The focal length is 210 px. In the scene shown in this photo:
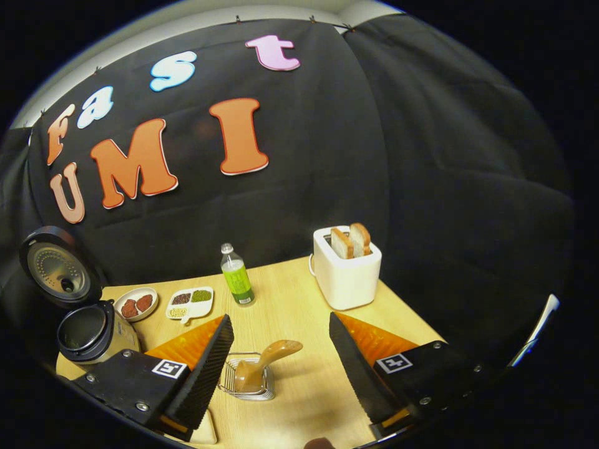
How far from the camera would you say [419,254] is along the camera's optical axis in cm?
69.1

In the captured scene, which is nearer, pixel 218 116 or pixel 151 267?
pixel 218 116

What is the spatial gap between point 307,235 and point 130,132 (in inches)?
32.58

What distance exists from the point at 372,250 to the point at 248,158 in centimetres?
50.3

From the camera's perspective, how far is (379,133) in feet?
2.277

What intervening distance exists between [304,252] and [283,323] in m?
0.408

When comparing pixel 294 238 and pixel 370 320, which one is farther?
pixel 294 238

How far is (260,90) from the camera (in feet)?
1.782

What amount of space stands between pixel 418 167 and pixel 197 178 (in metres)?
0.789

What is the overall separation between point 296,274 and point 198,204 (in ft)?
1.430

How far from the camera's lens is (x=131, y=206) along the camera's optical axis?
54.7 centimetres

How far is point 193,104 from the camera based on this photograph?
1.626 feet

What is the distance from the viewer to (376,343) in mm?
90

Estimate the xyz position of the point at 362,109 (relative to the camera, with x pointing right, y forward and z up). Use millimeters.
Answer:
(268, 646, 518)

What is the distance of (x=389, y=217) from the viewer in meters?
0.811

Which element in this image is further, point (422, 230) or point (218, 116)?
point (422, 230)

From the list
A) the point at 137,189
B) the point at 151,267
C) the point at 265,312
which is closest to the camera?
the point at 265,312

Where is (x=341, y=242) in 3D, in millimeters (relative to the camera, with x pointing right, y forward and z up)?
(93, 431, -44)

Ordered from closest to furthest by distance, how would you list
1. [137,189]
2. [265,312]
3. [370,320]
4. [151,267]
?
[370,320], [265,312], [137,189], [151,267]

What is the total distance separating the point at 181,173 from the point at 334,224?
0.613 meters

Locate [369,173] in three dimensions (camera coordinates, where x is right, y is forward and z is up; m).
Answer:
(0.286, 0.746, 0.230)

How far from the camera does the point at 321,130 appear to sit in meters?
0.647

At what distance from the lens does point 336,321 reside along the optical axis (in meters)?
0.130
